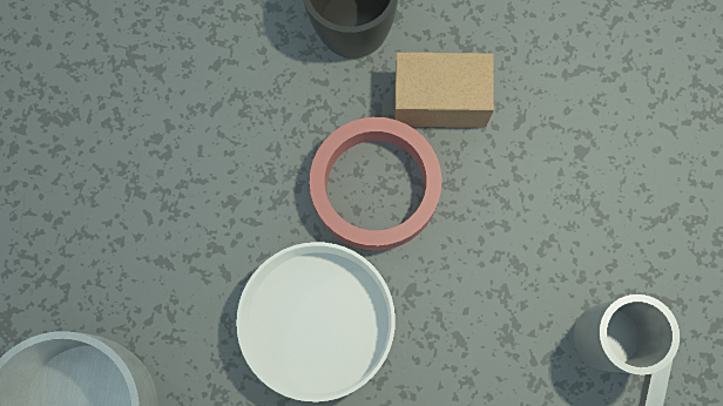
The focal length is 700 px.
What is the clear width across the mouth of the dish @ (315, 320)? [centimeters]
11cm

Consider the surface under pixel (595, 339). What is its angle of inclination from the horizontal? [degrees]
90°

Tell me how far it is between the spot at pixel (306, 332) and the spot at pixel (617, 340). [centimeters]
23cm

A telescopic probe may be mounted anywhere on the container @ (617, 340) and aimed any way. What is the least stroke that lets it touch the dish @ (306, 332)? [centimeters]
13cm

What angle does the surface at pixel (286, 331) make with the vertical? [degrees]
90°

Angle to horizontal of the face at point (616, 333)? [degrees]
0°

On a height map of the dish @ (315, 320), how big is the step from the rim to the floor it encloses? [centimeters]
2cm

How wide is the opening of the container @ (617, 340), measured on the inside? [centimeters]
4cm

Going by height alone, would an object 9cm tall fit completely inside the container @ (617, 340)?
nope

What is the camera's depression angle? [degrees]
77°

